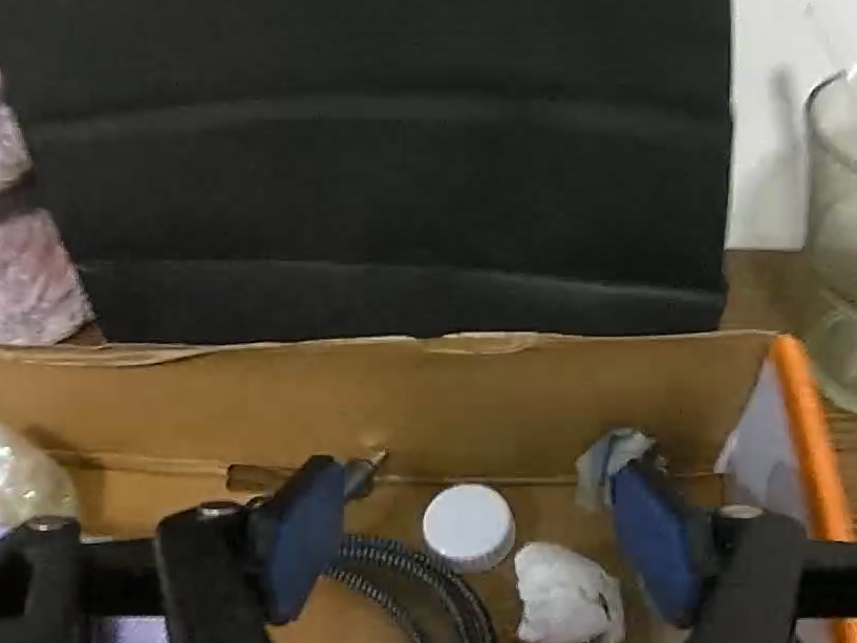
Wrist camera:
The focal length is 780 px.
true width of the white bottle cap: 30 mm
